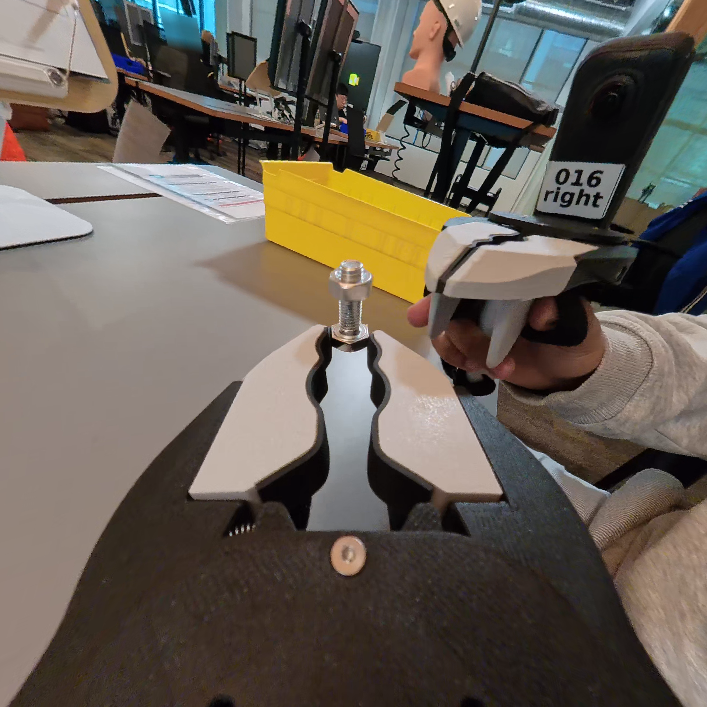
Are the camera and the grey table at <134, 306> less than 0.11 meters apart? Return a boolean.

False

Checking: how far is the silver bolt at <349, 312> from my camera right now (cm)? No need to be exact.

The camera is 12 centimeters from the silver bolt at <349, 312>.

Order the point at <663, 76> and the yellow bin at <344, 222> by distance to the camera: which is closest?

Looks like the point at <663, 76>.

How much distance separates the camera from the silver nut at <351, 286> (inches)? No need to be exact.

4 inches, roughly.

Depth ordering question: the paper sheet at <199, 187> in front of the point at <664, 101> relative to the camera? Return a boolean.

False

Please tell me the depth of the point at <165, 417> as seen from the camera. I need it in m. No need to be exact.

Estimated at 0.19 meters.

